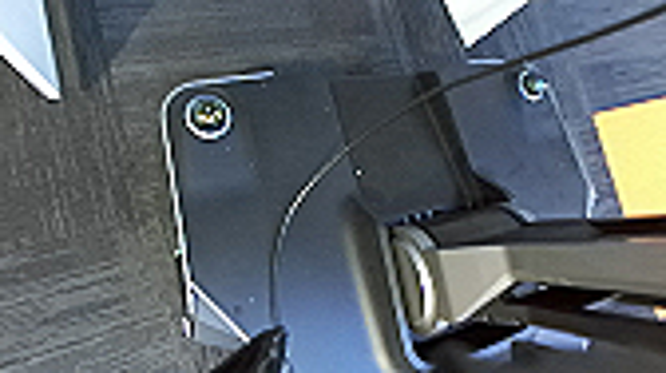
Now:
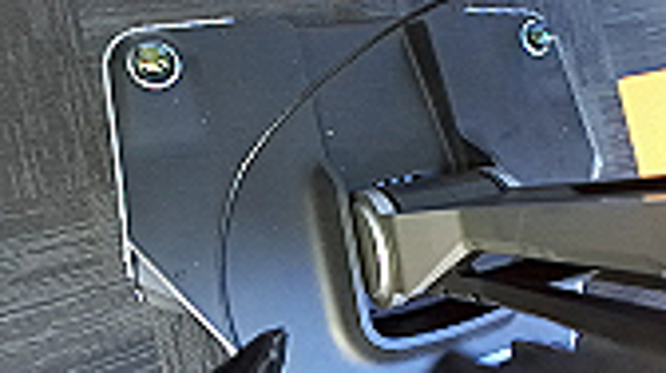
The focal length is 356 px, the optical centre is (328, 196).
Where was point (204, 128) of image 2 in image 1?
[252, 173]
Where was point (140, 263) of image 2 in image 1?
[200, 301]
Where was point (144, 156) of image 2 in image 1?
[201, 200]
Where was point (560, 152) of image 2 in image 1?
[560, 185]
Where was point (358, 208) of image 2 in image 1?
[402, 245]
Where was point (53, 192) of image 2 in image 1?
[81, 232]
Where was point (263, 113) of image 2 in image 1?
[304, 157]
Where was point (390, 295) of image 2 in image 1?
[433, 322]
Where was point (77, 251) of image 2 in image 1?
[104, 291]
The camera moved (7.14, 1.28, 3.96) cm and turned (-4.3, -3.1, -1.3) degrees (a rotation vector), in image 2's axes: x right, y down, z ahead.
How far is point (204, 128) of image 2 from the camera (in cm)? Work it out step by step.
In image 1: (252, 173)
Lens distortion: small
Without the rotation = (252, 173) rotated by (4.3, 3.1, 1.3) degrees = (272, 145)
Parallax in x = 272 - 204 = 68 px
Pixels from centre = 272 - 328 = -56 px
Depth = (focal length * move right - pixels from centre * move ahead) / parallax = (356 * 7.14 - (-56) * 3.96) / 68 = (2541.84 - (-221.76)) / 68 = 2763.6 / 68 = 40.6 cm
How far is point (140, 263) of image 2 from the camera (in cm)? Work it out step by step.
In image 1: (200, 301)
Lens distortion: small
Without the rotation = (200, 301) rotated by (4.3, 3.1, 1.3) degrees = (222, 268)
Parallax in x = 222 - 140 = 82 px
Pixels from centre = 222 - 328 = -106 px
Depth = (focal length * move right - pixels from centre * move ahead) / parallax = (356 * 7.14 - (-106) * 3.96) / 82 = (2541.84 - (-419.76)) / 82 = 2961.6 / 82 = 36.1 cm
